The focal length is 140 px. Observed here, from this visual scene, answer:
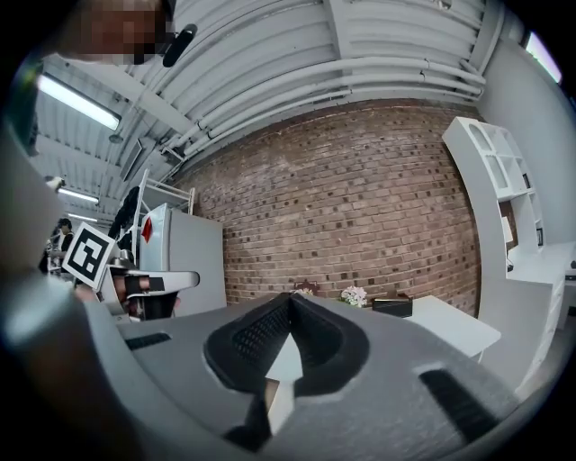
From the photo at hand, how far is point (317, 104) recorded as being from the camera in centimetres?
116.5

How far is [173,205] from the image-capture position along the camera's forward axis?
57.71 inches

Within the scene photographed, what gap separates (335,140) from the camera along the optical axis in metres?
1.03

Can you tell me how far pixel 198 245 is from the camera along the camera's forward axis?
2.949 feet

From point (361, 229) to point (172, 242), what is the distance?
1.26 meters

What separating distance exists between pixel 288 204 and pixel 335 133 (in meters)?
0.78

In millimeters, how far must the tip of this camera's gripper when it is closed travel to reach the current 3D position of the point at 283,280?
954

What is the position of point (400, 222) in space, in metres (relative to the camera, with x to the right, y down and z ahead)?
(0.769, -0.010, 0.775)

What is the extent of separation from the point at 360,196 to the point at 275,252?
2.501 ft

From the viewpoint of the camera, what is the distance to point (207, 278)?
36.02 inches

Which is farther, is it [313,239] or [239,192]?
[239,192]

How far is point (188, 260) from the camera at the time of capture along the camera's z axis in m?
0.79

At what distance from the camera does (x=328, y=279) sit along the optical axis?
0.88 metres

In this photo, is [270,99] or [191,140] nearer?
[270,99]

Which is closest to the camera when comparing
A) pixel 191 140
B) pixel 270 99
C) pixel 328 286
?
pixel 328 286

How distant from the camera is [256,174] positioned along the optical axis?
124.8 cm

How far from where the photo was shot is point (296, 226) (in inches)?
40.24

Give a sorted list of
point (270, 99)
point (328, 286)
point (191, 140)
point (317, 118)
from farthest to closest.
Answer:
point (191, 140) → point (317, 118) → point (270, 99) → point (328, 286)

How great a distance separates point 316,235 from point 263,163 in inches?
33.80

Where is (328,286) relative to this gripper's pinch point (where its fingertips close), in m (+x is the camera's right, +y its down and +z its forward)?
(0.283, 0.381, 0.763)

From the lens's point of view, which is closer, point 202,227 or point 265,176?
point 202,227

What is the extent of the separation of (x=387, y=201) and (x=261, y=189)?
3.368ft

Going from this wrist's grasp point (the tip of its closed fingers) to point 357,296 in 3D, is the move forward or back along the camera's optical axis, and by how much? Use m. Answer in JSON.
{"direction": "forward", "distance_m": 0.524}

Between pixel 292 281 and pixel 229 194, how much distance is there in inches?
40.68

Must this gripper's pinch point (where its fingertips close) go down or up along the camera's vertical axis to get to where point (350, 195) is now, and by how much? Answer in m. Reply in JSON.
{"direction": "up", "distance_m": 0.261}

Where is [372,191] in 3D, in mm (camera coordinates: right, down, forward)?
(607, -239, 874)

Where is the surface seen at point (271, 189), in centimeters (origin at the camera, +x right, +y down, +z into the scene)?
(-14.9, -30.6, 115.7)
